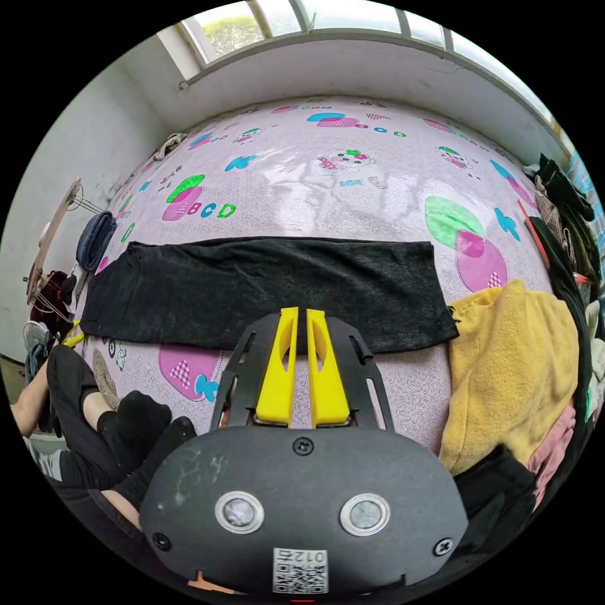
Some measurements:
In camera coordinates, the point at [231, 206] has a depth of 34 centimetres.
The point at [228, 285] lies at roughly 27 centimetres from the camera.
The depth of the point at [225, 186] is 37 centimetres.
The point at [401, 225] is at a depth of 26 centimetres.
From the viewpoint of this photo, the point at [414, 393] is 19 centimetres away.
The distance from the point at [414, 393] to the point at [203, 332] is 32 centimetres.
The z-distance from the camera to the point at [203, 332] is 26 centimetres.
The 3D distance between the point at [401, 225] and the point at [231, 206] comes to 35 centimetres.
